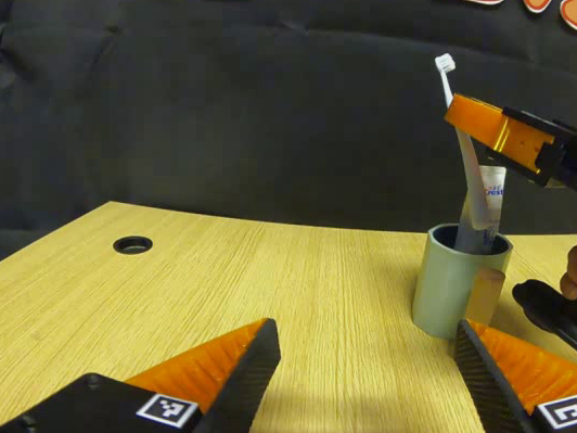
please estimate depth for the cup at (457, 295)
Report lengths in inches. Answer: Roughly 10.8 in from the viewpoint.
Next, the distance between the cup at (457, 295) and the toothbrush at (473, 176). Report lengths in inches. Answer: About 4.8 in.
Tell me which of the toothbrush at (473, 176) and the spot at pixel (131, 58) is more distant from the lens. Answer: The spot at pixel (131, 58), I'd say.
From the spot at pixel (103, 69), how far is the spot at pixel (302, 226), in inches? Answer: That's roughly 18.4 in.
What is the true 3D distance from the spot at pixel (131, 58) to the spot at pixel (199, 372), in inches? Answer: I get 22.1 in.
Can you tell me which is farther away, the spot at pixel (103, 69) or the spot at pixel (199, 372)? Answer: The spot at pixel (103, 69), it's more distant.
